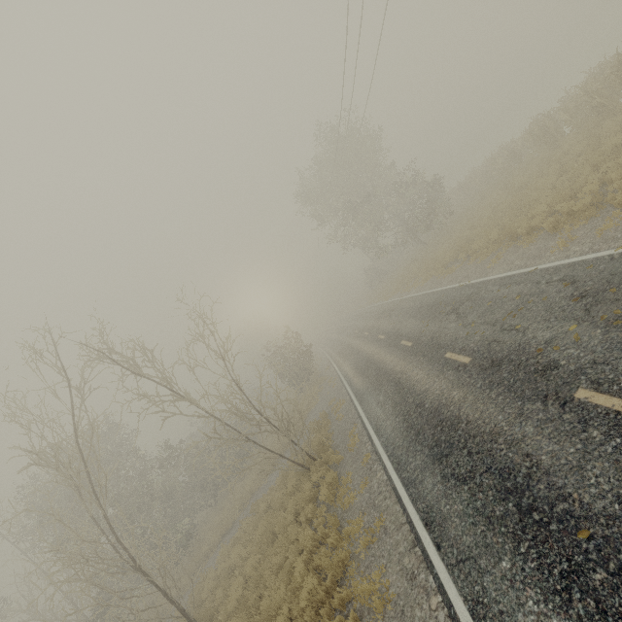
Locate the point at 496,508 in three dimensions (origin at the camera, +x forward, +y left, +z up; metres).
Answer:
(4.89, -2.91, -3.11)

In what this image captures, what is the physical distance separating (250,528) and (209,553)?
7.51 meters

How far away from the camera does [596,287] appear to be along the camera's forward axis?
6535mm

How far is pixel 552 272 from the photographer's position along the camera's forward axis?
8.41 metres

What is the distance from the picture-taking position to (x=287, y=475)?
49.4 ft

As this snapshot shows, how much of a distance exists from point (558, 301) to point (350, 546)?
772 cm

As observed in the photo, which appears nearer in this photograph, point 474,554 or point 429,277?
point 474,554

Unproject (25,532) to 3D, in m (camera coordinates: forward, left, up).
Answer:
(19.31, 17.71, -13.73)

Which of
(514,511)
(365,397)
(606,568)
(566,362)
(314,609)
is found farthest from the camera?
(365,397)

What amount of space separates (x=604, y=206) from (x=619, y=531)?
909 centimetres

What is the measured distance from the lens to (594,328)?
575cm

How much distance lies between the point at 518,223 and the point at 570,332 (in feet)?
27.2

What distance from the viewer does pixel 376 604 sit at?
222 inches

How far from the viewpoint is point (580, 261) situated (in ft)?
25.3

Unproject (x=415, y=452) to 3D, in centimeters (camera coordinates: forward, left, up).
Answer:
(781, -262, -355)

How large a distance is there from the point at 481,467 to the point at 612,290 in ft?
14.1

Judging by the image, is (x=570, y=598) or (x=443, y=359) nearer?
(x=570, y=598)

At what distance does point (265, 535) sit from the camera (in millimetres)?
12219

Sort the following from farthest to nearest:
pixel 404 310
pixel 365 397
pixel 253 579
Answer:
pixel 404 310
pixel 365 397
pixel 253 579

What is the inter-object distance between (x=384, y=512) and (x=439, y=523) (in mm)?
2175

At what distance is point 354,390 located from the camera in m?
16.4

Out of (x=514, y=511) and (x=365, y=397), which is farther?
(x=365, y=397)

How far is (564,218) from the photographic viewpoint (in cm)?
1023
